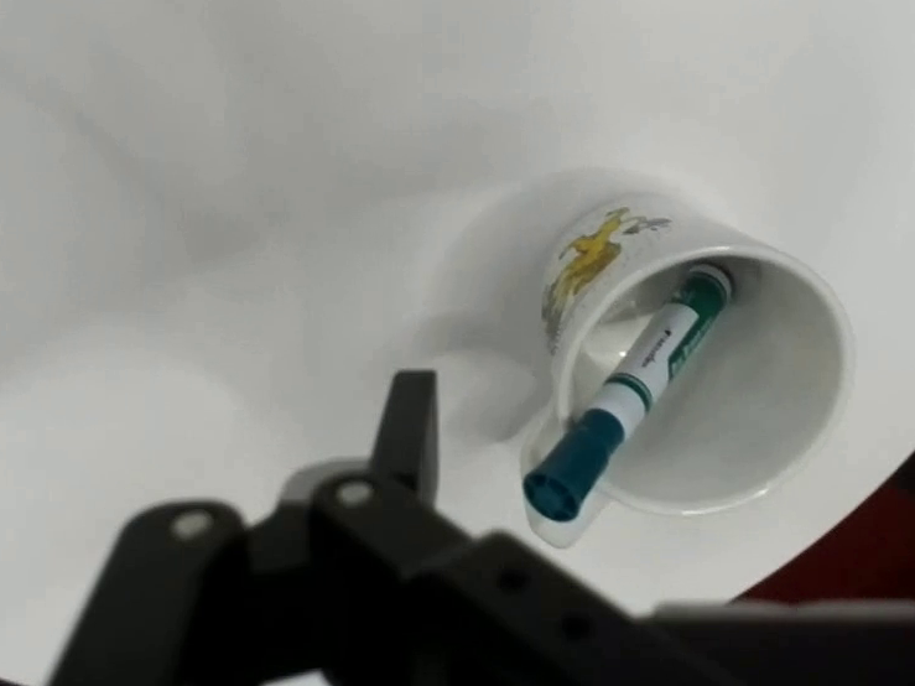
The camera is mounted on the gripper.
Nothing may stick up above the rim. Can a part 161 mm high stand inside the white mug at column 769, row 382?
no
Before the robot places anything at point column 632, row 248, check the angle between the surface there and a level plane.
85°
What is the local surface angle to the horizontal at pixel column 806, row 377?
76°
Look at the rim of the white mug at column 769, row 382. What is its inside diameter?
88 mm
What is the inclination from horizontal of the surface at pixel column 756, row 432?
78°
